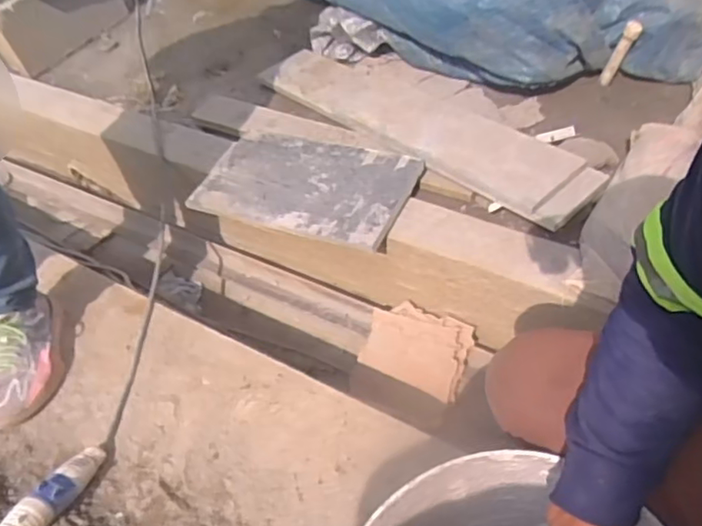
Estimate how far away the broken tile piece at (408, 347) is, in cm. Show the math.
Endpoints: (369, 332), (466, 367)
Actual span ≈ 20.1 cm
Span in the image = sqrt((466 - 369)^2 + (367 - 332)^2) = 103 px
Focal length ≈ 600 px
Distance from the camera = focal length * actual span / span in the image = 600 * 20.1 / 103 = 117.1 cm
